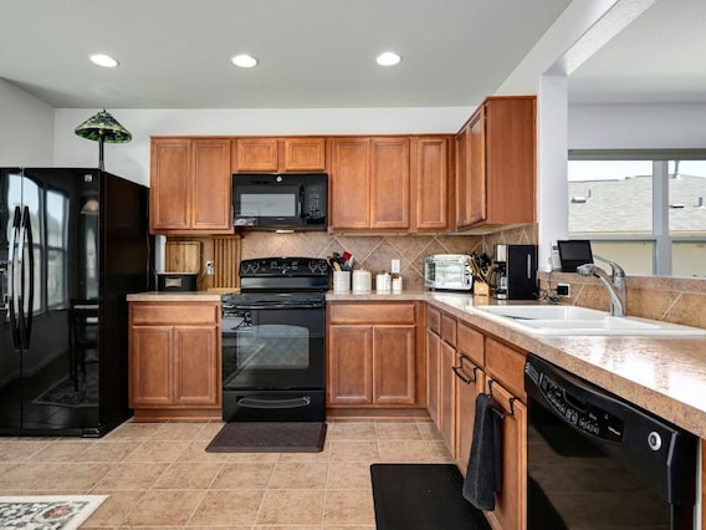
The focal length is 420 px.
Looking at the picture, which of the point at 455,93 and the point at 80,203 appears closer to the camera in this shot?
the point at 80,203

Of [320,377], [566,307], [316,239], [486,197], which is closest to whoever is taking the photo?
[566,307]

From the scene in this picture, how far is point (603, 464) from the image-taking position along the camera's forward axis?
903mm

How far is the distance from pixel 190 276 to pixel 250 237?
23.7 inches

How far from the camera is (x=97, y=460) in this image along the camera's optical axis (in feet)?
7.96

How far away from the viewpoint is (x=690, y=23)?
2314 mm

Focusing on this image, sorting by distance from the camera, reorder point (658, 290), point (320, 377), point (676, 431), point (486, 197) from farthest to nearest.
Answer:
point (320, 377) > point (486, 197) > point (658, 290) > point (676, 431)

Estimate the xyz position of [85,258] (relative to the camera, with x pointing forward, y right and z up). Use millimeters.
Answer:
(2741, -1782, 45)

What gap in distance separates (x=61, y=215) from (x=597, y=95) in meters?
3.91

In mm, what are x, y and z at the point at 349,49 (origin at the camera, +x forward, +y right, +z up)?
(2619, -21, 1353)

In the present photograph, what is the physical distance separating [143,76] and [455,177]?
8.02 ft

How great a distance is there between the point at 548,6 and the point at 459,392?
204 cm

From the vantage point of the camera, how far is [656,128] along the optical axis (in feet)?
10.7

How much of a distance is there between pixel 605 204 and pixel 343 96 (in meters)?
2.16

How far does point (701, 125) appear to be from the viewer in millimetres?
3023

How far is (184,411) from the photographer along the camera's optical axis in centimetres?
307

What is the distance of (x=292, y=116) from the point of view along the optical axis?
3.62 metres

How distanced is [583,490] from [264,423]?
7.77 feet

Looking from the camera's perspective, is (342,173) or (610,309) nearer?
(610,309)

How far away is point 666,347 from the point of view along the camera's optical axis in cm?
110

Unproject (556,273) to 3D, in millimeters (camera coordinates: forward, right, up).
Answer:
(2304, 1110, -45)

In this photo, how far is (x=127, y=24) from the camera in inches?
92.4

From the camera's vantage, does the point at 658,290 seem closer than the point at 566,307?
Yes
